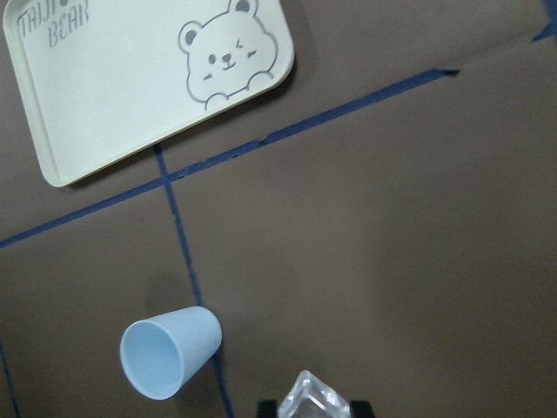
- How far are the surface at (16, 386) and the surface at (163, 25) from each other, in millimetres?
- They're about 569mm apart.
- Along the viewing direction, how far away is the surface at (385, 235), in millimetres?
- Looks like 362mm.
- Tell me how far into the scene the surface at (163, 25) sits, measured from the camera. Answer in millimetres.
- The surface at (163, 25) sits about 447mm away.
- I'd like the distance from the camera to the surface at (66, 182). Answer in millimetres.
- Roughly 516mm from the viewpoint.
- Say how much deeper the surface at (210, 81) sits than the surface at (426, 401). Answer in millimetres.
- 69mm behind.
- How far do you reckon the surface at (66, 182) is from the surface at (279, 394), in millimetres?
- Somewhere around 369mm.
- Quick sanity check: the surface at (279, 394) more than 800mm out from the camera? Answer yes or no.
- no
